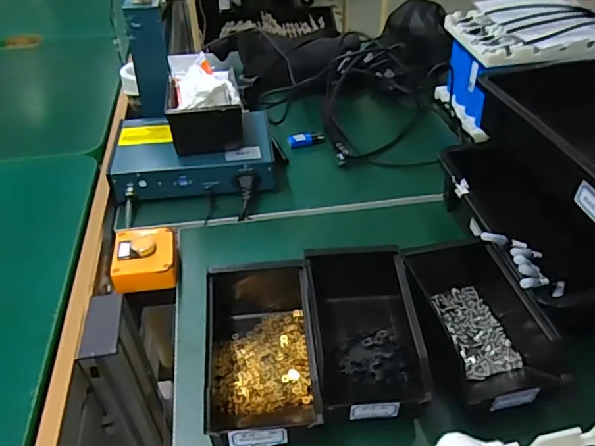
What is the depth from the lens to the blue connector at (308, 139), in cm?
88.0
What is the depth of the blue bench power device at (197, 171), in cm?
79.0
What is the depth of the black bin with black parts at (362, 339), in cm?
54.1
